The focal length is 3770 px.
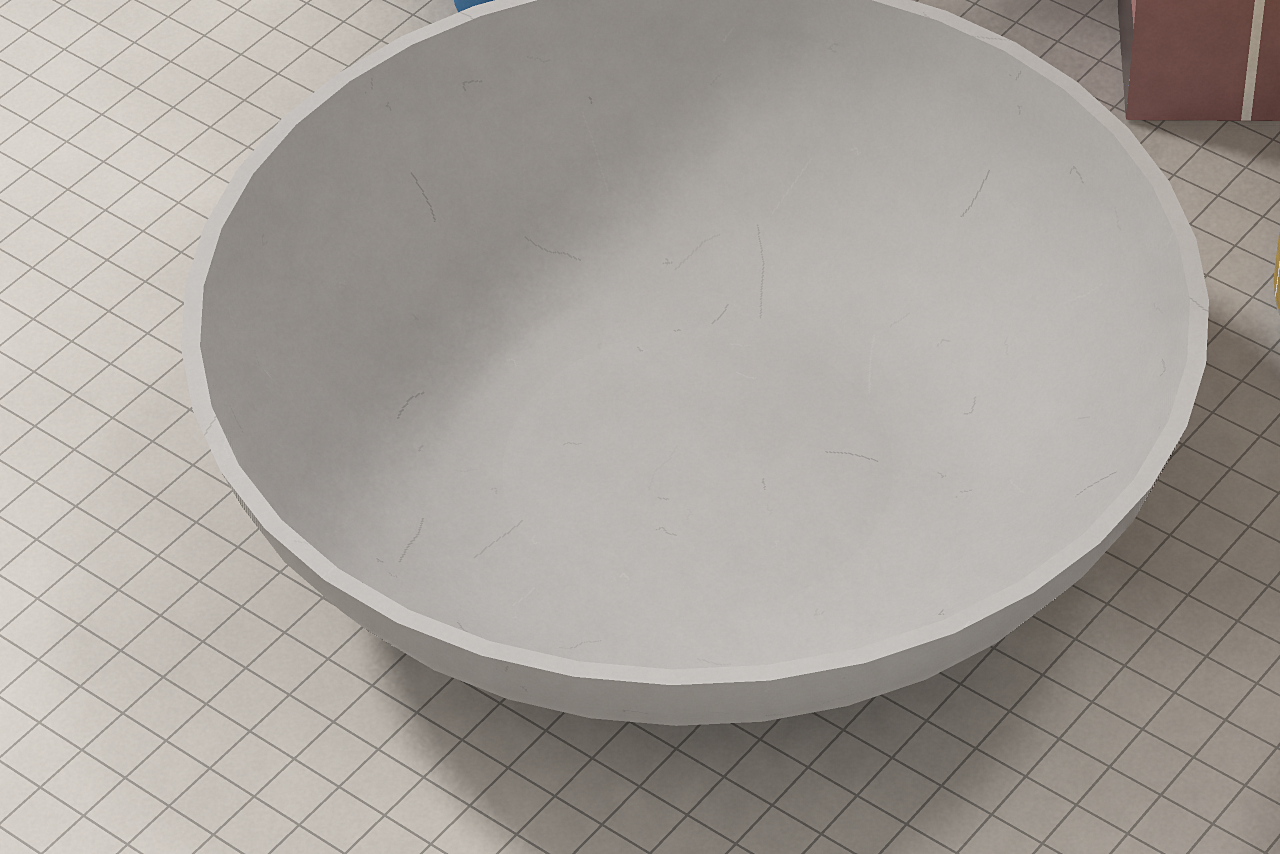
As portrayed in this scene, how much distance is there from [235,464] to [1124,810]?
0.484ft

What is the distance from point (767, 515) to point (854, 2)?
0.311ft

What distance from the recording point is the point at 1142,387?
0.609m

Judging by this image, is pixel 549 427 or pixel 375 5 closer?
pixel 549 427

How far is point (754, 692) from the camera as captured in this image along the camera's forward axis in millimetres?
551

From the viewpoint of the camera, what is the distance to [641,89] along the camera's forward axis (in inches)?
26.25

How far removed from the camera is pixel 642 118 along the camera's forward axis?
2.189 feet

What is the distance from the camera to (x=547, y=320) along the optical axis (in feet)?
2.157

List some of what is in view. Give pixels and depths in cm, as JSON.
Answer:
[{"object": "bowl", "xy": [695, 347], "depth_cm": 65.3}]

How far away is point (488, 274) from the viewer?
2.158 feet

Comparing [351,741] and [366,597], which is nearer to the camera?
[366,597]

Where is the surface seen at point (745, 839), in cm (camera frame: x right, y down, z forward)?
(1.6, 6.4, 58.3)

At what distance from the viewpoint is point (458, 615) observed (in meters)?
0.603

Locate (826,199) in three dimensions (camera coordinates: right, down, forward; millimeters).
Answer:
(33, -40, 664)

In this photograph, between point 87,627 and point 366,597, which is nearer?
point 366,597

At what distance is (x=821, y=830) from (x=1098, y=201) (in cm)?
12.2

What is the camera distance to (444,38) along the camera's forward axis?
65.2 cm

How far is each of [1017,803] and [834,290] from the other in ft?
0.369
